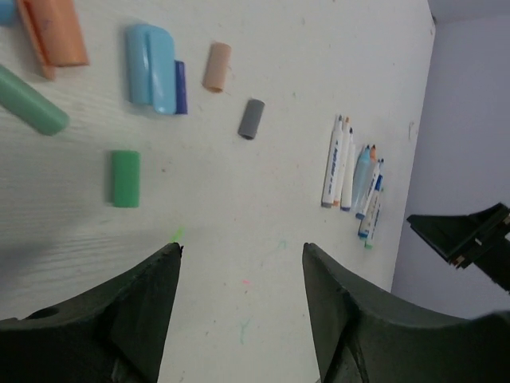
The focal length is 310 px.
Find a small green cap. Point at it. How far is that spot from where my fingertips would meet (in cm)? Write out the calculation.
Where the fingertips would meet: pixel (242, 245), depth ≈ 14.8 cm
Small green cap: pixel (125, 178), depth ≈ 16.3 cm
Ahead = object depth − fingertip depth = 16.3 − 14.8 = 1.5 cm
Right of the fingertips ≈ -6.3 cm
Down from the fingertips ≈ -3.3 cm
Distance = √(ahead² + right² + down²) = √(1.5² + (-6.3)² + (-3.3)²) = 7.3 cm
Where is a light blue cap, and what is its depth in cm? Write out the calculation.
Location: (150, 68)
Edge pixels: (149, 25), (153, 107)
Span in pixels = √((153 − 149)² + (107 − 25)²) = 82 px
True span ≈ 4.0 cm
Depth = focal length × true span ÷ span in pixels = 310 × 4.0 ÷ 82 = 15.1 cm
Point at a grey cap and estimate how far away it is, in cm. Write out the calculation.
Location: (252, 118)
Edge pixels: (245, 138), (257, 99)
Span in pixels = √((257 − 245)² + (138 − 99)²) = 41 px
True span ≈ 3.2 cm
Depth = focal length × true span ÷ span in pixels = 310 × 3.2 ÷ 41 = 24.2 cm
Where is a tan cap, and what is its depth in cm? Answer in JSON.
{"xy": [216, 66], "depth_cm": 20.4}
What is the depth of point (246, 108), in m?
0.242
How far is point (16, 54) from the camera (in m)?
0.126
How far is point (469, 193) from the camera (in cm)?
73.0
